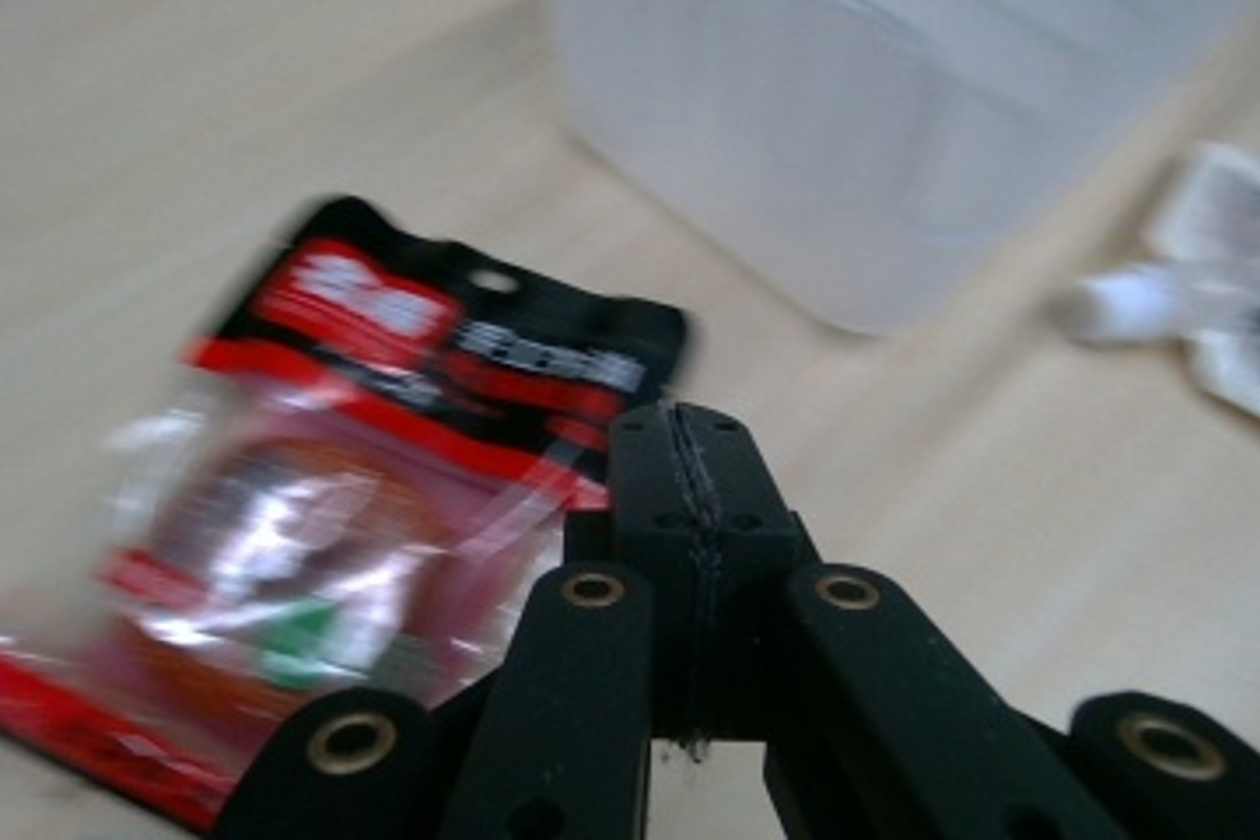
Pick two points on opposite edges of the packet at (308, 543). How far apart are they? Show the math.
Real span ≈ 14.9 cm
Edge pixels: (96, 775), (547, 282)
Apparent span = sqrt((547 - 96)^2 + (775 - 282)^2) = 668 px
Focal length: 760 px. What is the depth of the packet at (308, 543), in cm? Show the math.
Depth = focal length * real span / apparent span = 760 * 14.9 / 668 = 17.0 cm
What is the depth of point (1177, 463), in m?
0.191
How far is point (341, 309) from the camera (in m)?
0.202
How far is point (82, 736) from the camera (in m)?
0.151
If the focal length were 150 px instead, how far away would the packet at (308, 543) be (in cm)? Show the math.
Depth = focal length * real span / apparent span = 150 * 14.9 / 668 = 3.3 cm
